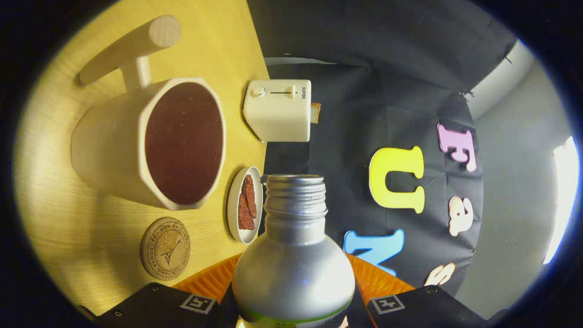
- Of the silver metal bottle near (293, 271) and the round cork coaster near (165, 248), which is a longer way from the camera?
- the round cork coaster
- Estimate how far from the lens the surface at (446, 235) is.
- about 662 mm
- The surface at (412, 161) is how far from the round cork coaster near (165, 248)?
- about 911 mm
